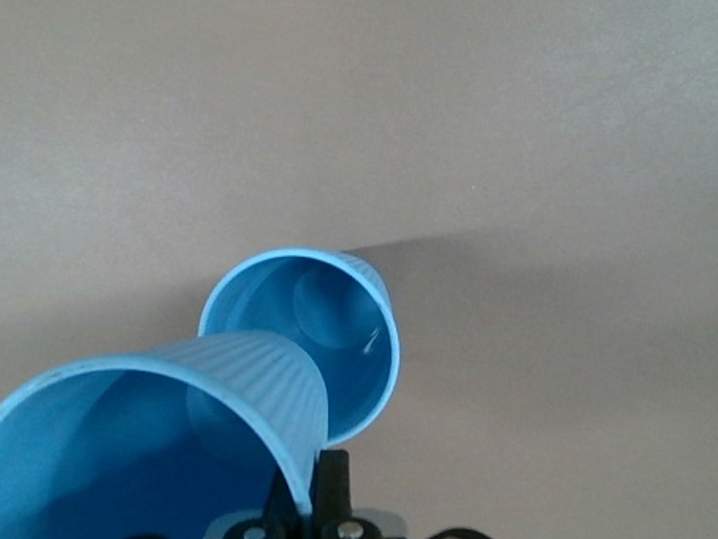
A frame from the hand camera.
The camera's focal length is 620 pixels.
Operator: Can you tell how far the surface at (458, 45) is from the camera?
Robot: 32.0 cm
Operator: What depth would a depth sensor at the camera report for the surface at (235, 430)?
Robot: 22.0 cm
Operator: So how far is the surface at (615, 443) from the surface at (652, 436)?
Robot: 2.0 cm
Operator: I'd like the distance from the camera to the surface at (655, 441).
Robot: 33.7 cm
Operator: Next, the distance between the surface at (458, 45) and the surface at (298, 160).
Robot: 10.5 cm
